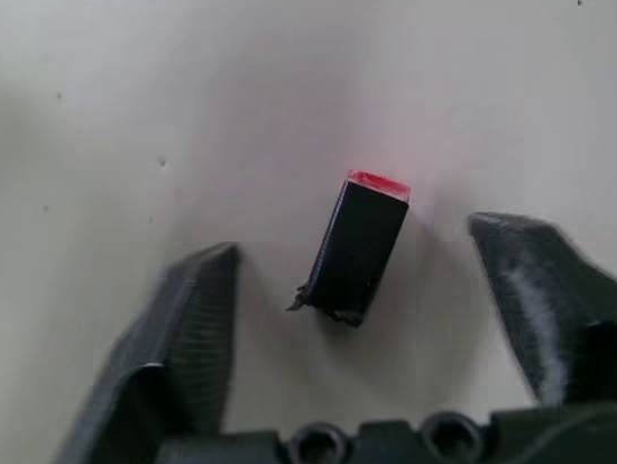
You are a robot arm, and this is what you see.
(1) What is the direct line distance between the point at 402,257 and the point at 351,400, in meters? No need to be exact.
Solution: Approximately 0.03 meters.
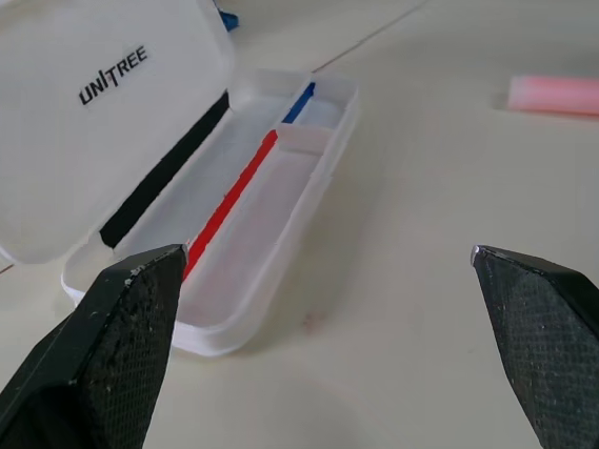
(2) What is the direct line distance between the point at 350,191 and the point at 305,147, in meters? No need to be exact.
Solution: Approximately 0.04 meters.
